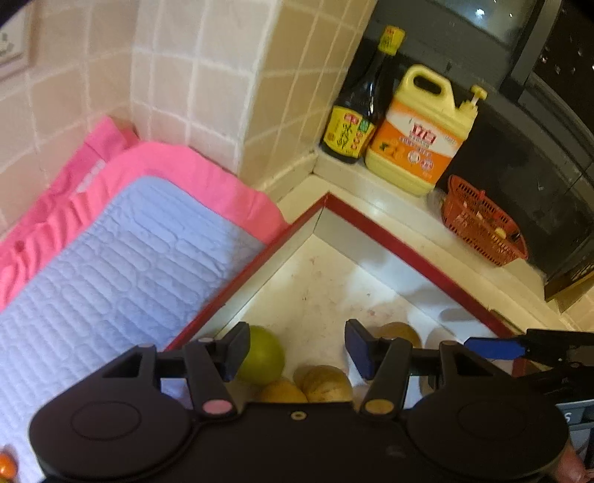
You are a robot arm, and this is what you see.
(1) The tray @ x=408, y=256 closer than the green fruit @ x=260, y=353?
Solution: no
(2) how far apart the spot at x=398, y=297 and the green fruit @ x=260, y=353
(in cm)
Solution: 18.5
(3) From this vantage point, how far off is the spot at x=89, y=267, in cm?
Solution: 22.9
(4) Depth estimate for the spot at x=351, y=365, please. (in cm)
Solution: 24.9
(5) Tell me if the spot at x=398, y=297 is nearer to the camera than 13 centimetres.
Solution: no
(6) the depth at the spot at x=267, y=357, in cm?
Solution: 19.9
